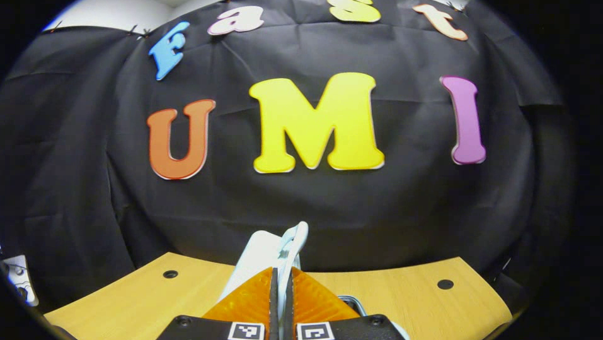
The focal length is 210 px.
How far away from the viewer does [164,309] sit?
10.52 inches

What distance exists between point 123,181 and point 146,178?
0.469ft

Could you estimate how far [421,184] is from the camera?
464 millimetres

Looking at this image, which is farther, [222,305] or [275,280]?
[275,280]

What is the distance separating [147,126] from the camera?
22.47 inches

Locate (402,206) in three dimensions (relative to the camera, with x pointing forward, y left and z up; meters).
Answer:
(0.473, -0.270, -0.104)

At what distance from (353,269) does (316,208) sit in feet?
0.798

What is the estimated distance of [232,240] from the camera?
53.1cm

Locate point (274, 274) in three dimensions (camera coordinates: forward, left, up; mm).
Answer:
(124, 18, -84)

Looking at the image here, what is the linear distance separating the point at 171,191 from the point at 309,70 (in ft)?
1.952

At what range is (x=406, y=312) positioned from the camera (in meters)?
0.290

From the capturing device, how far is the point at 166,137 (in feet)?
1.817

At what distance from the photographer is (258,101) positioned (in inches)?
19.97

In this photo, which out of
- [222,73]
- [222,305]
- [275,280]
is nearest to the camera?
[222,305]

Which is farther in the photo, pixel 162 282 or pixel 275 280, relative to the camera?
pixel 162 282

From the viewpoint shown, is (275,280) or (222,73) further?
(222,73)

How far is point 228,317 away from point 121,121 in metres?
0.913

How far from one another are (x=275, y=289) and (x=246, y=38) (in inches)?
28.81

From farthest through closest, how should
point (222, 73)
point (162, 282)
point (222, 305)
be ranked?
point (222, 73), point (162, 282), point (222, 305)

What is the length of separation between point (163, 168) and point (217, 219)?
0.900 feet

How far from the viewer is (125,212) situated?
567 millimetres

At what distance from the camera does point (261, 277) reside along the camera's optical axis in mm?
118

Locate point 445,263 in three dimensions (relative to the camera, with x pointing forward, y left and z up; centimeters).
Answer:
(43.8, -45.9, -31.6)
